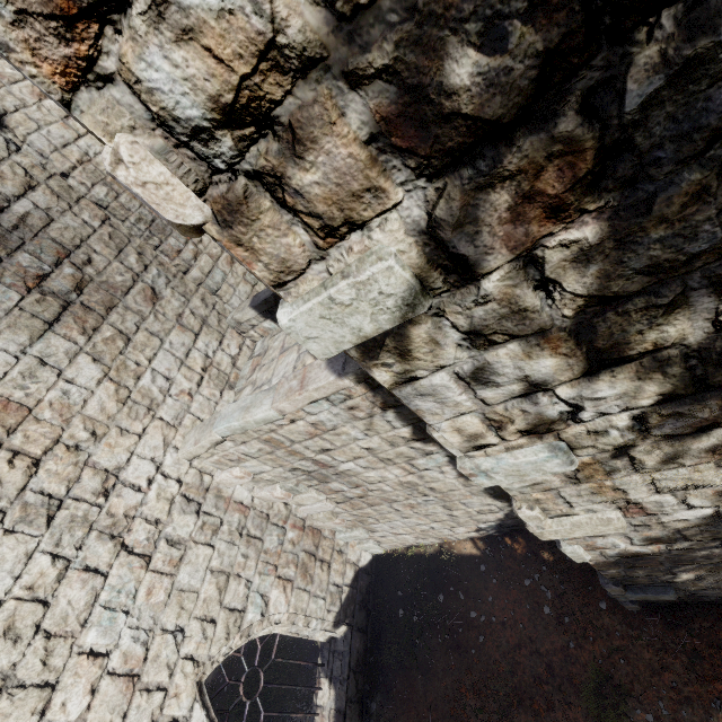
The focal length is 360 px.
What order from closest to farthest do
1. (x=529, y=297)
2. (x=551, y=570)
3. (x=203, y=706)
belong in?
1. (x=529, y=297)
2. (x=203, y=706)
3. (x=551, y=570)

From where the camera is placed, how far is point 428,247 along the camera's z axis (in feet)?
4.31

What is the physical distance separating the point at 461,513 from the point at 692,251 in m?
6.44

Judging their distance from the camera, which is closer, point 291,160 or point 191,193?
point 291,160

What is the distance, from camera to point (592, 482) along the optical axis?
258 cm

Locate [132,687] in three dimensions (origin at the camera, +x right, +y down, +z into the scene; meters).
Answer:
(-2.99, 4.28, 4.73)

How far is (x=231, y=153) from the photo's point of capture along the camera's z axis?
3.71ft

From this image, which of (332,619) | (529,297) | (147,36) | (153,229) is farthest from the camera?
(332,619)

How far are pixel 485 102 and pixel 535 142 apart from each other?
0.62ft

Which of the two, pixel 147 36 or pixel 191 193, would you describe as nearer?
pixel 147 36

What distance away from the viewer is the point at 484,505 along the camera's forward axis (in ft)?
20.9

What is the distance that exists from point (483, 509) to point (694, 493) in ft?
14.2

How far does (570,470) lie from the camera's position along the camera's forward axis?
8.06ft

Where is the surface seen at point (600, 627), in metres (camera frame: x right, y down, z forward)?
(3.74, 4.16, 5.63)

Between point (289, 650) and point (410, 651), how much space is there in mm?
3586

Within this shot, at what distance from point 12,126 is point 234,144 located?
7436 mm

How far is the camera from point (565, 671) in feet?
18.5

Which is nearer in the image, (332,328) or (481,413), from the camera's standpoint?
(332,328)

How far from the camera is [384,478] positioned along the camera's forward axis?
19.3 feet

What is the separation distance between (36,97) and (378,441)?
8.02 metres

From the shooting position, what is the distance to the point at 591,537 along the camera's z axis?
3.43 metres

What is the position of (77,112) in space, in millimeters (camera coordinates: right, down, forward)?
(-850, -745, 1081)

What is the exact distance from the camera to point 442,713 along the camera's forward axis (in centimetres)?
641
